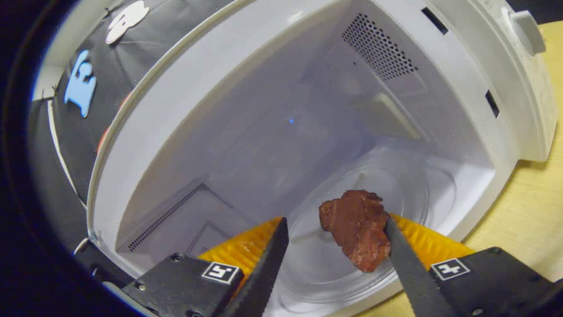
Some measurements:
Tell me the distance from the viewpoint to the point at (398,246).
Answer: 10.1 centimeters
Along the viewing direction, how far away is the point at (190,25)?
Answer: 43.9 centimeters
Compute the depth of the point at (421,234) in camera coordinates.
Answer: 9.6 centimeters
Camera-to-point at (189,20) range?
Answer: 43.5 centimeters
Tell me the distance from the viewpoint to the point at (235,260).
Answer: 9.6 centimeters
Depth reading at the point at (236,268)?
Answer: 8.1 centimeters
